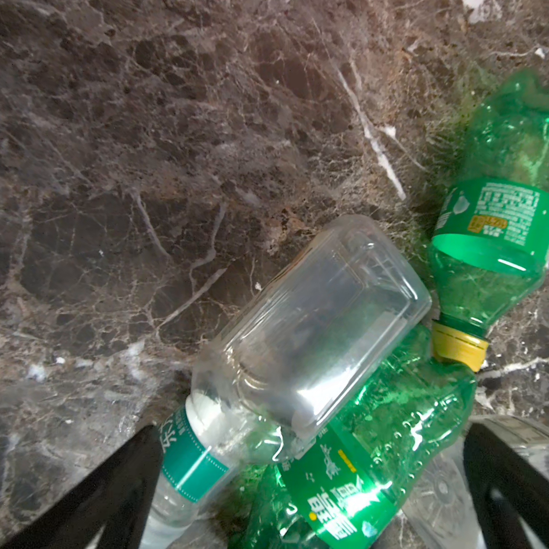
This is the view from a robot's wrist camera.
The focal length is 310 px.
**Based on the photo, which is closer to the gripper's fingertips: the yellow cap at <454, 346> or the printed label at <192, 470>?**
printed label

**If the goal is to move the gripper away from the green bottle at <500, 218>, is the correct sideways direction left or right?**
left

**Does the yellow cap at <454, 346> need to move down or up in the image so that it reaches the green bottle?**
up

